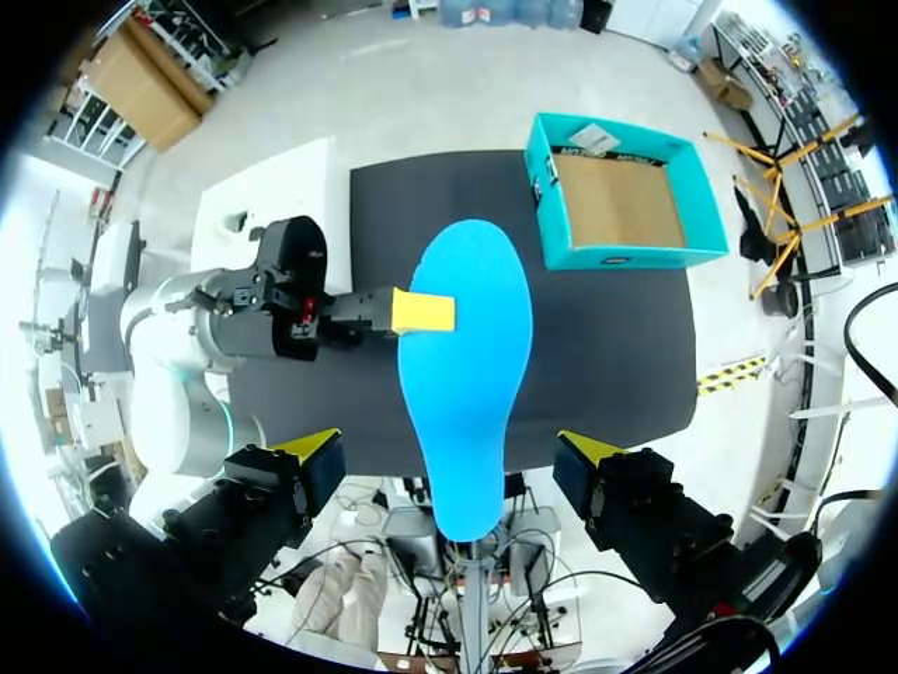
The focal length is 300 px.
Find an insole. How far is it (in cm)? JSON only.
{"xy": [467, 379], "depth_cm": 18.6}
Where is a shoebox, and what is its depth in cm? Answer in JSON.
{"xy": [560, 211], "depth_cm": 43.2}
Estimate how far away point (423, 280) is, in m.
0.19
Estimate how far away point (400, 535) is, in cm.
102.5
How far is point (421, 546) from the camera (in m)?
1.01
